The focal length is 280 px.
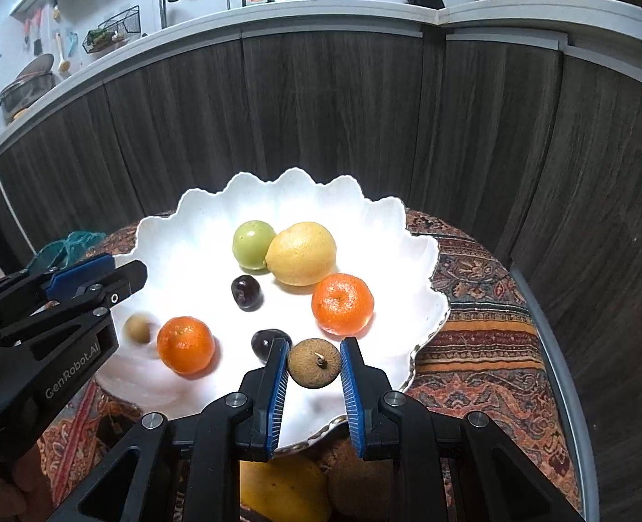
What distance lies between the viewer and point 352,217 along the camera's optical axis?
0.929 ft

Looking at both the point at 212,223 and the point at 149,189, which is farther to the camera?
the point at 149,189

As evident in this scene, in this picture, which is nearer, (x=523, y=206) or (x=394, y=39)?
(x=523, y=206)

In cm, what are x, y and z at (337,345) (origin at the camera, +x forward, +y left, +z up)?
(21.5, -1.3, -6.7)

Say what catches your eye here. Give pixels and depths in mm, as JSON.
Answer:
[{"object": "yellow fruit", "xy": [285, 496], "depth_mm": 111}, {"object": "green fruit", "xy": [254, 245], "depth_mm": 254}, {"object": "lemon", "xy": [303, 254], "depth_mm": 231}]

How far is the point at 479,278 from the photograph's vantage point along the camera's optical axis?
26.9 centimetres

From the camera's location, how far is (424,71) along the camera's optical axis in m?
0.508

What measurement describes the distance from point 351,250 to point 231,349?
0.146 metres

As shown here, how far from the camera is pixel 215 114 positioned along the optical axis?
22.79 inches

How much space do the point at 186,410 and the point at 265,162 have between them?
625 mm

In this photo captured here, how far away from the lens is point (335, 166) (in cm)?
68.2

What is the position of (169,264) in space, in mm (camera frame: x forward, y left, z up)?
(261, 156, -3)

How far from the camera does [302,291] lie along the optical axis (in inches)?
10.12

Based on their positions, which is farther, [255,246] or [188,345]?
[255,246]

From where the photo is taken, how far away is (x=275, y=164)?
0.676 metres

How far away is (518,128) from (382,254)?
0.954 feet

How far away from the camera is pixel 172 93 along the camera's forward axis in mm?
527

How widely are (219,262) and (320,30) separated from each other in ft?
1.750
